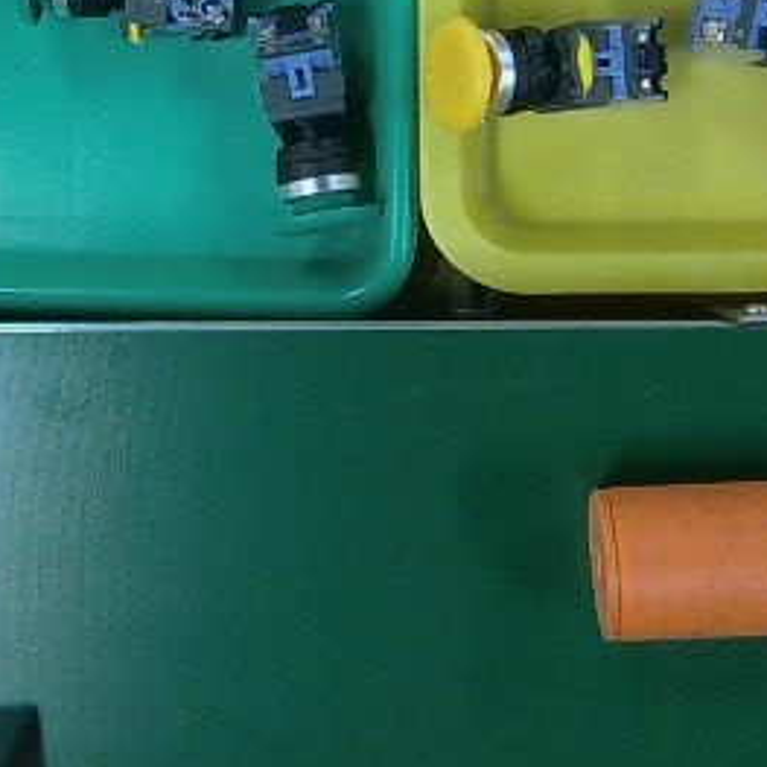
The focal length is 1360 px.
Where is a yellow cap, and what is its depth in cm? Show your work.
Position in the image: (462, 65)
Endpoints: (460, 16), (460, 129)
Apparent span = 129 - 16 = 113 px
Physical span ≈ 3.7 cm
Distance from the camera = focal length × physical span / apparent span = 1360 × 3.7 / 113 = 44.5 cm
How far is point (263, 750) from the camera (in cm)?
44.0
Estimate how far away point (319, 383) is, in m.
0.435
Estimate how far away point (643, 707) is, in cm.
43.6
